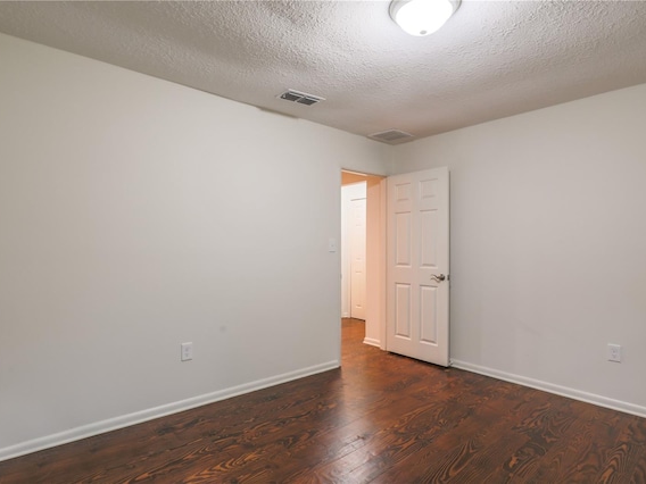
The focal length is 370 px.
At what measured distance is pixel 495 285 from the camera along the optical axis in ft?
11.5

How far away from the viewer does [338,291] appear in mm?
3809

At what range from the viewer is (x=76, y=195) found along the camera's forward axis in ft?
7.76

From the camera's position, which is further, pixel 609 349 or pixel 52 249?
pixel 609 349

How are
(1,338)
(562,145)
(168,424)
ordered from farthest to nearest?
(562,145) → (168,424) → (1,338)

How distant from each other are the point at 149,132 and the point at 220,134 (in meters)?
0.54

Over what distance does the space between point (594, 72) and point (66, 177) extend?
3.50 m

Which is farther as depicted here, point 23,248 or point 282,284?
point 282,284

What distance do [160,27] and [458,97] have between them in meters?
2.16

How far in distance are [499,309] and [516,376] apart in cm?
60

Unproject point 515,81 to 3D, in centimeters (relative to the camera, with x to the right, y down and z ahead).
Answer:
(138, -115, 266)

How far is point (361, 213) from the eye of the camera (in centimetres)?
631

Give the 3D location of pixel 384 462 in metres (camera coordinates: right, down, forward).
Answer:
(0.35, 1.24, 2.09)

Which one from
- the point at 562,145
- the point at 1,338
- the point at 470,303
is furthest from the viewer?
the point at 470,303

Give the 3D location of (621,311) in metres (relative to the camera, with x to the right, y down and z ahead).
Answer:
(2.24, 0.52, 2.77)

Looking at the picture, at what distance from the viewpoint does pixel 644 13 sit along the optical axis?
186cm

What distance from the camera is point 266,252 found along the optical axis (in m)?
3.28

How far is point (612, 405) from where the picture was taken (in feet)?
9.13

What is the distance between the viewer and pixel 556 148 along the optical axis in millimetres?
3114

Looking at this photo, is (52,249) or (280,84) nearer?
(52,249)

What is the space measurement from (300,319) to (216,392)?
95 cm

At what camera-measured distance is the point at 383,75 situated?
260cm

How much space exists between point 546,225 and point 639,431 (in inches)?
62.2
